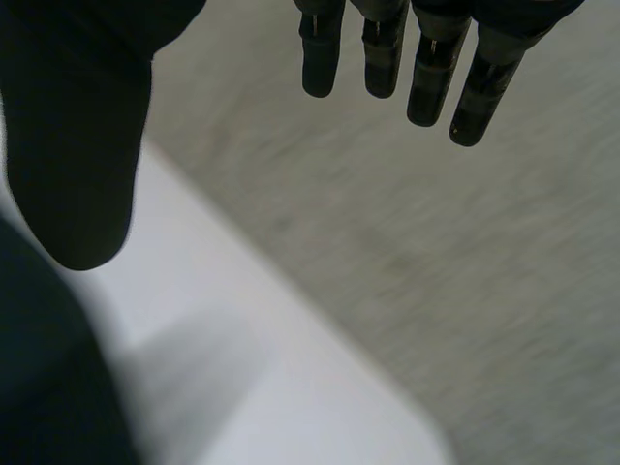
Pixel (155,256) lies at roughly eighteen inches from the camera.
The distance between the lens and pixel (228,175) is twenty-six inches.
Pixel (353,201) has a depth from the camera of twenty-four inches.
